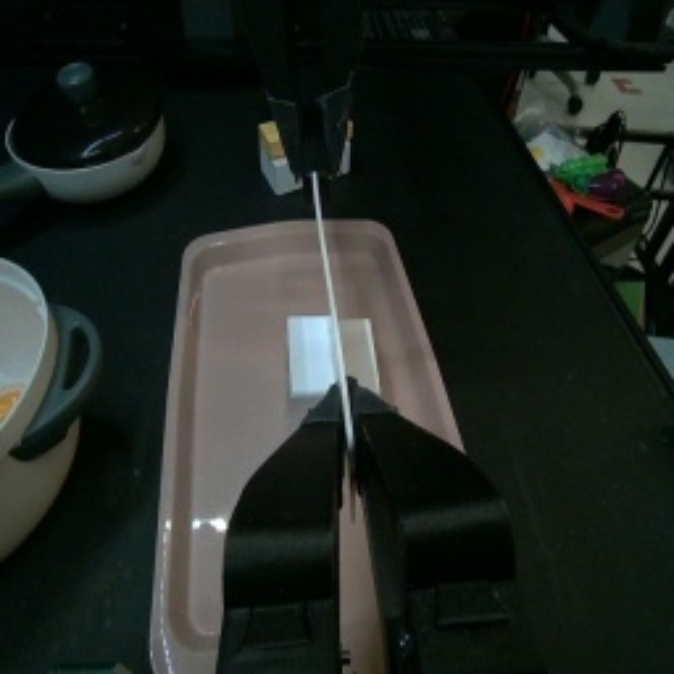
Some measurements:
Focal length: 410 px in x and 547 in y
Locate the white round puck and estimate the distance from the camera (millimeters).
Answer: No white round puck visible
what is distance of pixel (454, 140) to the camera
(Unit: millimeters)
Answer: 418
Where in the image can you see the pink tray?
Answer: (227, 425)
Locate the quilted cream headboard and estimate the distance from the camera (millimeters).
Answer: Quilted cream headboard not found
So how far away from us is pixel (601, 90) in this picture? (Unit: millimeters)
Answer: 2881
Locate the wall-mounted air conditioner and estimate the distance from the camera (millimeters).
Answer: Not in this picture
